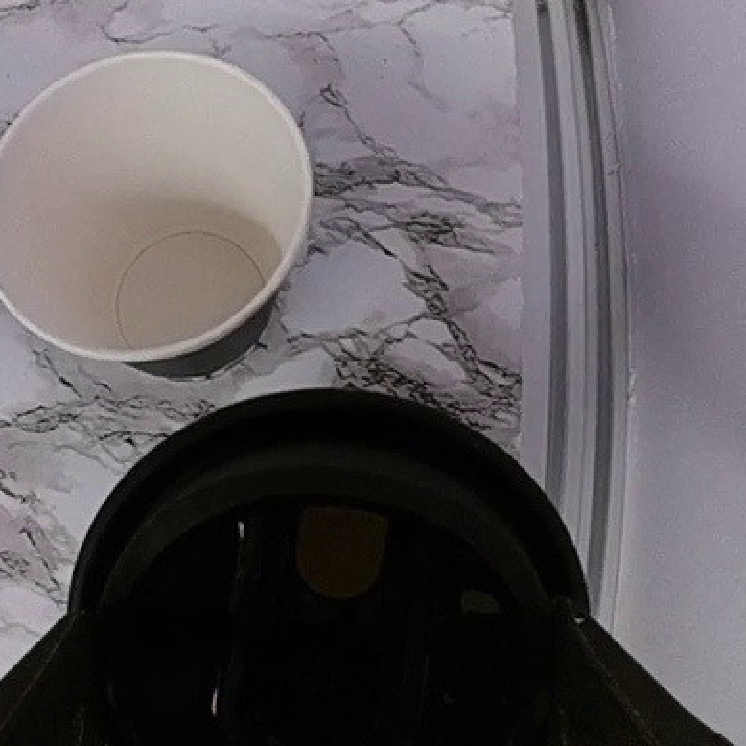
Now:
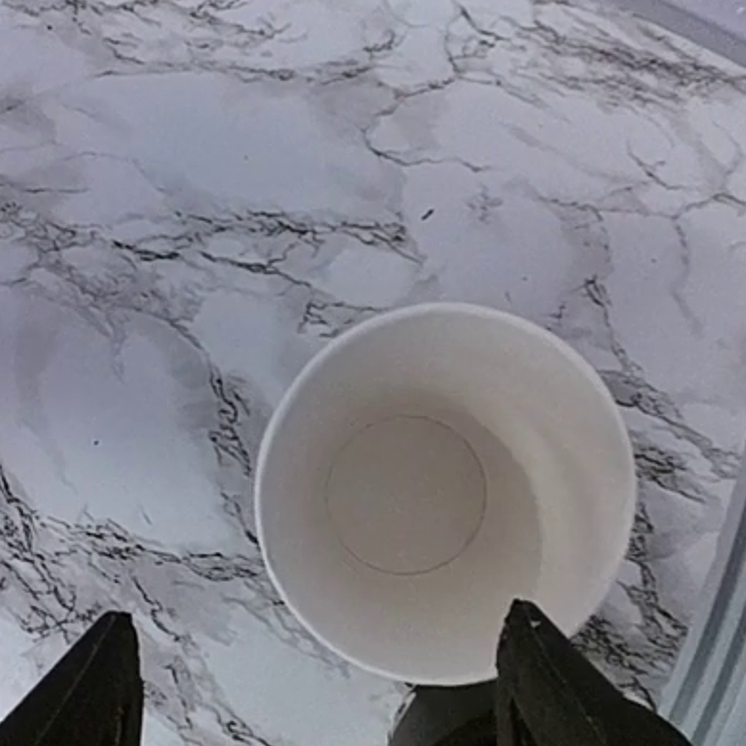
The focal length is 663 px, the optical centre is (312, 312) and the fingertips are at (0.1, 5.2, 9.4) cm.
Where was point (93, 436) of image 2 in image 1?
out of view
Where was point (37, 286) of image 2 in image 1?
out of view
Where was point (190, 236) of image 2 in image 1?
out of view
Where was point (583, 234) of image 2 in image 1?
[311, 55]
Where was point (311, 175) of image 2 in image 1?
[62, 73]
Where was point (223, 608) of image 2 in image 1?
[56, 457]
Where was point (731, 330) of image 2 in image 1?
[479, 101]
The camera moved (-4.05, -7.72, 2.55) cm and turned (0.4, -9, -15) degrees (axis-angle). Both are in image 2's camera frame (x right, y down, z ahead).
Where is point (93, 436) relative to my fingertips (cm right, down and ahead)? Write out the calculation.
Match in image 1: out of view, so can't triangulate
Depth by eye: about 25.6 cm
Right of the camera: about -8.9 cm
Down from the camera: about 5.0 cm
From the fingertips = (right, down, depth) - fingertips = (-8.9, 5.0, 25.6) - (0.1, 5.2, 9.4) = (-9.0, -0.2, 16.2) cm
If I closed now, would that point be between the fingertips? no
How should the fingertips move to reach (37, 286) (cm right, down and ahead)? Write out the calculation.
Match in image 1: out of view, so can't triangulate
Depth by eye: about 27.5 cm
Right of the camera: about -12.1 cm
Down from the camera: about -1.1 cm
From the fingertips = (right, down, depth) - fingertips = (-12.1, -1.1, 27.5) - (0.1, 5.2, 9.4) = (-12.2, -6.3, 18.1) cm
If I closed now, would that point be between the fingertips? no
